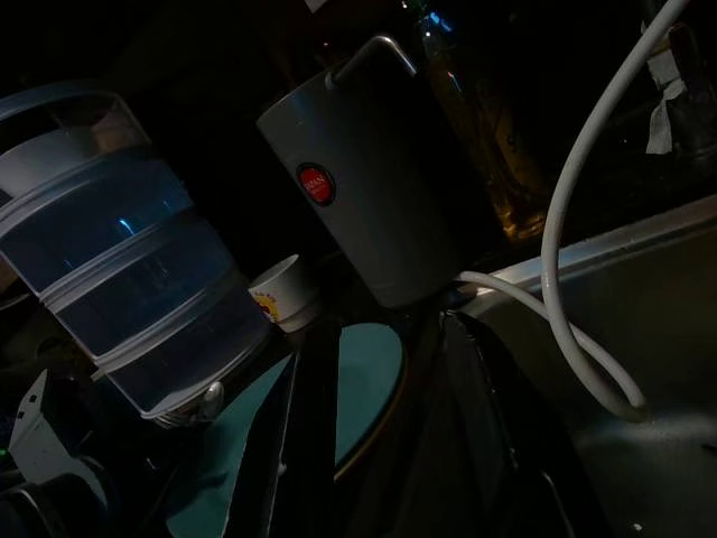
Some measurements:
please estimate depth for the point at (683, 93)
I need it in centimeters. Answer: About 36 cm
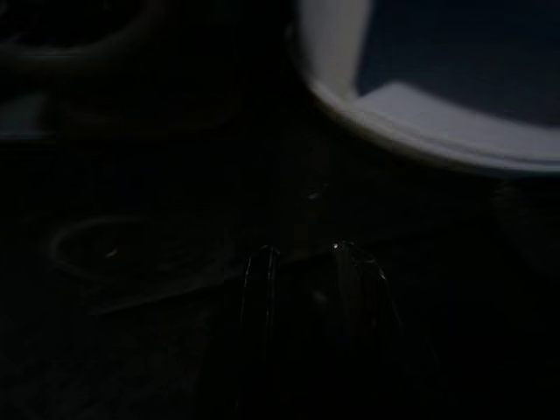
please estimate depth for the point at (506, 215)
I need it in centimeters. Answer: About 12 cm
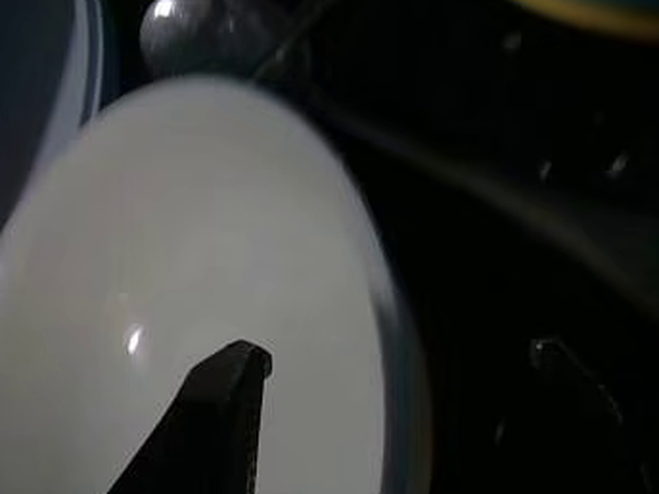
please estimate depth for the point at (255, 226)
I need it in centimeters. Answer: About 18 cm
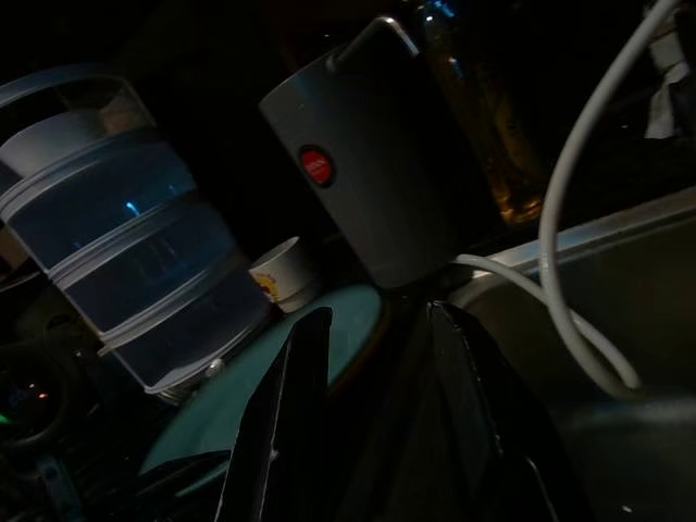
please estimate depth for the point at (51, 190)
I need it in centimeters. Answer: About 52 cm
